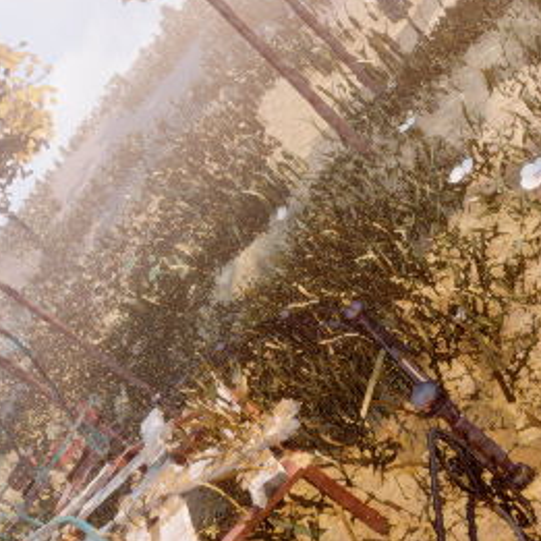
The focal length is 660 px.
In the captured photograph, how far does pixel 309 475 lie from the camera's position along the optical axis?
152 inches

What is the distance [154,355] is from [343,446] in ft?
38.7

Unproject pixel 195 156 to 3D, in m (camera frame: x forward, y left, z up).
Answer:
(32.08, 3.02, 4.93)

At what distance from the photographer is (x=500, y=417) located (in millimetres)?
3817

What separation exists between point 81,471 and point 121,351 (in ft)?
39.7

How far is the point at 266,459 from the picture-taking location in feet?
13.5

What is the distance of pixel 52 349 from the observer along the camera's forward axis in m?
32.3

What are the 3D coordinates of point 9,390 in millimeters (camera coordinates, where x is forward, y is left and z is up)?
(35567, 12542, -6248)

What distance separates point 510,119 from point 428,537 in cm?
467

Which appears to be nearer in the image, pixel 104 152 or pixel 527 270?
pixel 527 270

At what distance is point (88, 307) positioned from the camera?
3105 centimetres

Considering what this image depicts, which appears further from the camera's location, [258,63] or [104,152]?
[104,152]

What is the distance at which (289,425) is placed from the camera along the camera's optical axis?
13.9 feet

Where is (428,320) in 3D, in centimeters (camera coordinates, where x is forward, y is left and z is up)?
(515, -127, -41)

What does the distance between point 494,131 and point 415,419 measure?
371 cm

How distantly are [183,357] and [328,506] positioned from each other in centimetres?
1048

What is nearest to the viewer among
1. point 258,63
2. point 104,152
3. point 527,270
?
point 527,270

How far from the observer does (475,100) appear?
8.03 meters

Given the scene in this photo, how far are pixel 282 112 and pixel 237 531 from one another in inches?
925

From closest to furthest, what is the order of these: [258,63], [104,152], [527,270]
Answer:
1. [527,270]
2. [258,63]
3. [104,152]

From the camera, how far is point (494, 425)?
12.5 feet

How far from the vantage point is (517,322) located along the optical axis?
14.3 feet
